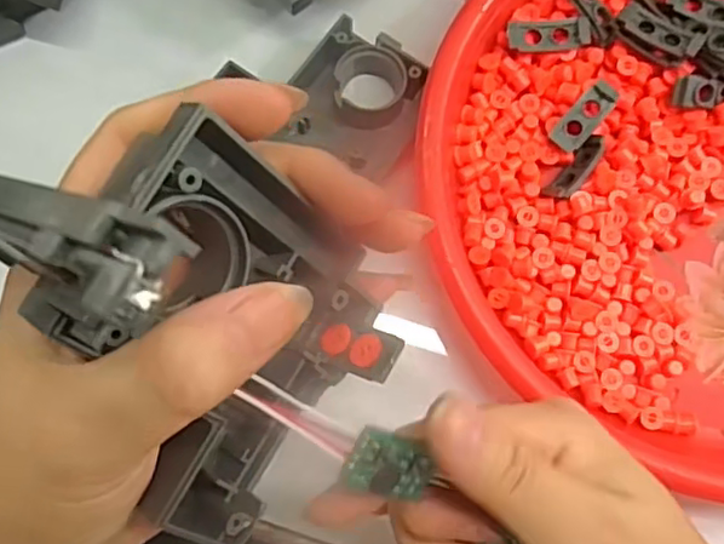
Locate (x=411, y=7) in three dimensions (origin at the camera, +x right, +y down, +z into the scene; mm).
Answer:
(23, -123, 339)

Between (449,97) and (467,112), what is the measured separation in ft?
0.058

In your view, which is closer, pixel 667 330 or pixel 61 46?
pixel 667 330

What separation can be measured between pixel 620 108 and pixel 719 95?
42 mm

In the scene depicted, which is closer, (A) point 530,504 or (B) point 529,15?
(A) point 530,504

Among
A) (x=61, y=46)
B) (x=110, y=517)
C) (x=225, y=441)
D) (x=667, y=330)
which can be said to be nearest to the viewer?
(x=110, y=517)

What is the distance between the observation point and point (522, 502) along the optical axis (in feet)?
0.606

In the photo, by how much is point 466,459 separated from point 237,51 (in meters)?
0.227

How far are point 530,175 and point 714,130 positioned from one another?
0.081m

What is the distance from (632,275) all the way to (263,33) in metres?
0.196

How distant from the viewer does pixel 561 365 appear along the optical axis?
29.6cm

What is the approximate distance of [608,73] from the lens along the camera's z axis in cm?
31.8

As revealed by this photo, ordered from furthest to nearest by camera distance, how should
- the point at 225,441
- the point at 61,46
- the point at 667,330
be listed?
the point at 61,46 → the point at 667,330 → the point at 225,441

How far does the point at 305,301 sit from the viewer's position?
5.87 inches

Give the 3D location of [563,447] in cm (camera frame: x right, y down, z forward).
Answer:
(5.4, 4.7, 19.4)

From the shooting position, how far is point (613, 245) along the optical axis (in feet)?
1.000

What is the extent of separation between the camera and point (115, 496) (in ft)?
0.524

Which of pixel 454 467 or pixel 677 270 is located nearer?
pixel 454 467

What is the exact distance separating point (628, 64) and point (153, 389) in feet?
0.852

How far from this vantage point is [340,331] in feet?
0.659

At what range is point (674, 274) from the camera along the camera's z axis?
307 millimetres

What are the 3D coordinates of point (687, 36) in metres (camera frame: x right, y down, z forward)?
(0.136, -0.098, 0.305)

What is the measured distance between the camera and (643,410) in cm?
29.3
